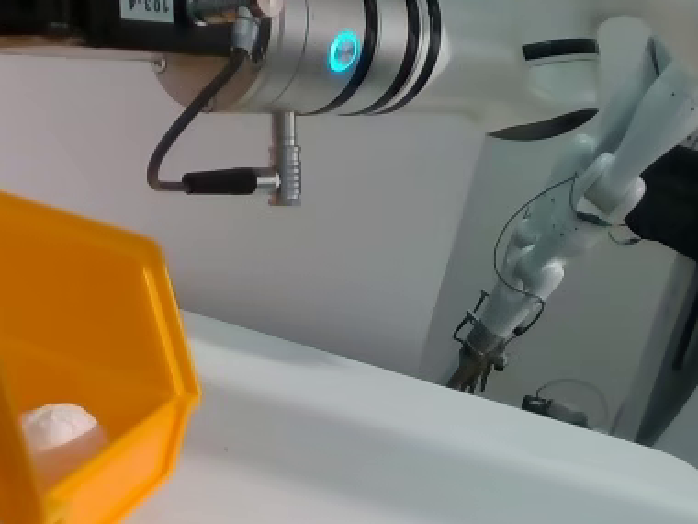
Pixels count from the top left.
How far is the paper ball seen at <57, 429> from me, looking through this camera?
A: 68.3 cm
B: 44.6 cm
B
How far does the camera sit from the point at <647, 144>?
A: 440.4 cm
B: 285.6 cm
C: 679.1 cm
D: 185.2 cm
D
the point at <100, 151> vs the yellow trash can seen at <94, 335>, which is further away
A: the yellow trash can seen at <94, 335>
B: the point at <100, 151>
B
Which one's nearer, the point at <671, 153> or the point at <307, 387>?
A: the point at <307, 387>
B: the point at <671, 153>
A
In this picture, how far from the camera is the point at <551, 414>?
A: 311.1 cm
B: 438.9 cm
C: 220.5 cm
D: 156.3 cm
C
What distance separates the point at <656, 442> from the camera?
A: 204.0 cm
B: 107.5 cm
A
